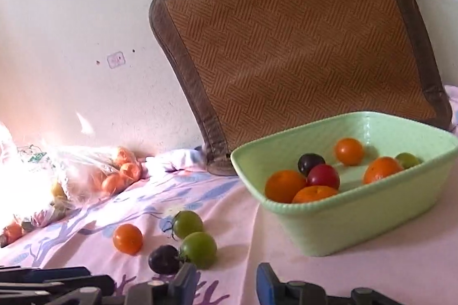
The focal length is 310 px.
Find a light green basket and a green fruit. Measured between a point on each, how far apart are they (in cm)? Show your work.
Light green basket: pixel (326, 226), depth ≈ 18.1 cm
Green fruit: pixel (198, 249), depth ≈ 22.8 cm
Difference across the image ≈ 8.5 cm
Depth difference = 22.8 − 18.1 = 4.7 cm
Total distance = √(difference across the image² + depth difference²) = √(8.5² + 4.7²) = 9.7 cm
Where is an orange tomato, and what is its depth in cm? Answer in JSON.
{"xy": [383, 167], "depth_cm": 21.3}
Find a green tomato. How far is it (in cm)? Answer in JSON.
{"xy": [406, 160], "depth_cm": 22.8}
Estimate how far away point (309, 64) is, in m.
0.386
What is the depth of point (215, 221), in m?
0.292
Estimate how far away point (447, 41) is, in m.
0.325
